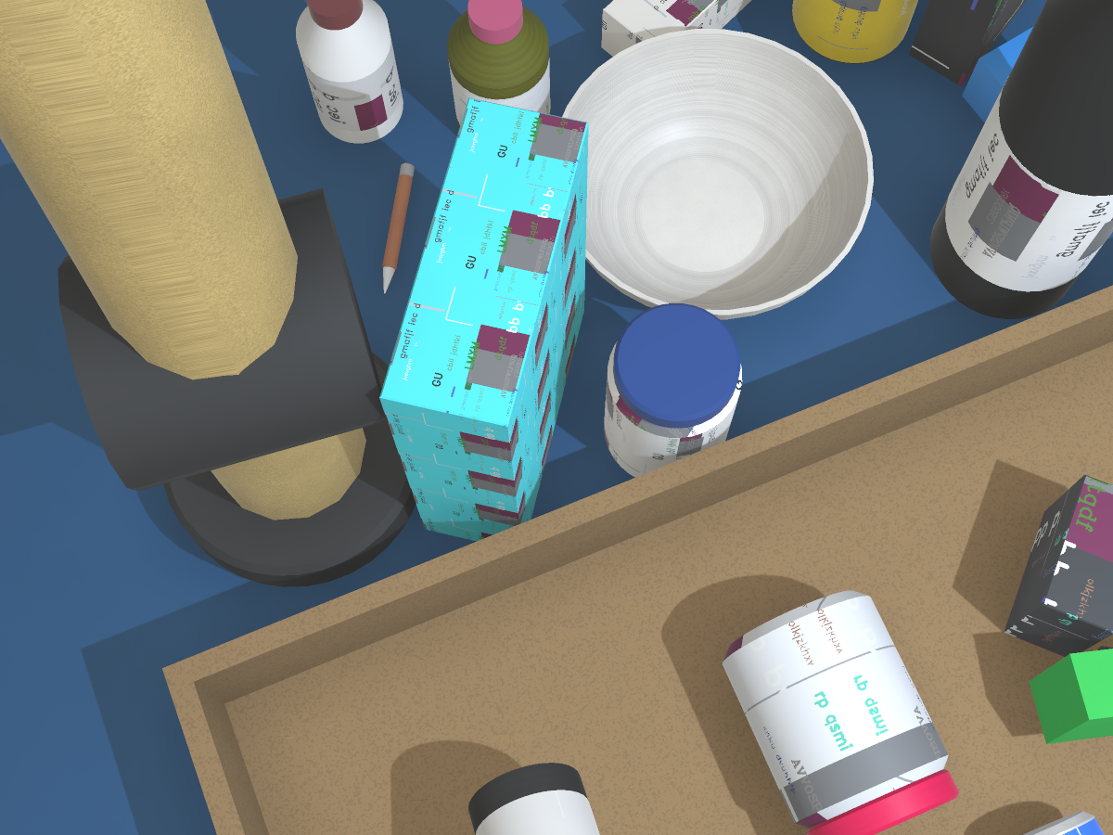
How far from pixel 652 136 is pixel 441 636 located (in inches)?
12.91

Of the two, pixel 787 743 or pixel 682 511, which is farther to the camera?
pixel 682 511

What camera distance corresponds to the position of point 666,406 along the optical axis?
761 mm

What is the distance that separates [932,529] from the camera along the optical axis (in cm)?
84.9

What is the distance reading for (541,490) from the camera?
2.828ft

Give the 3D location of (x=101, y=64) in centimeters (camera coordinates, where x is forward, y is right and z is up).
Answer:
(47.3, -14.2, 11.0)

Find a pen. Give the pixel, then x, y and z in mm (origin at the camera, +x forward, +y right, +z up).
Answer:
[397,223], at (909, -95, 117)

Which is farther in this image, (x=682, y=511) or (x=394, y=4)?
(x=394, y=4)

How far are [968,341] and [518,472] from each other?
0.314 m

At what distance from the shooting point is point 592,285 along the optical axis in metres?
0.904

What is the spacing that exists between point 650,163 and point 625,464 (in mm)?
196

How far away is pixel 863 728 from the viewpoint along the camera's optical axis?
0.730 meters

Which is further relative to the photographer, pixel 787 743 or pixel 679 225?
pixel 679 225

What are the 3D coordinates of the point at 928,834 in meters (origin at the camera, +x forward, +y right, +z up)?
(0.795, 0.195, -0.219)

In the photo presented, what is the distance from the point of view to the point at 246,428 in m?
0.655

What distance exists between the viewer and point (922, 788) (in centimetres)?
72.7

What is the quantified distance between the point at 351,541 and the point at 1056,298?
42.9 centimetres

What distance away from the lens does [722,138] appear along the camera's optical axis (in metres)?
0.926
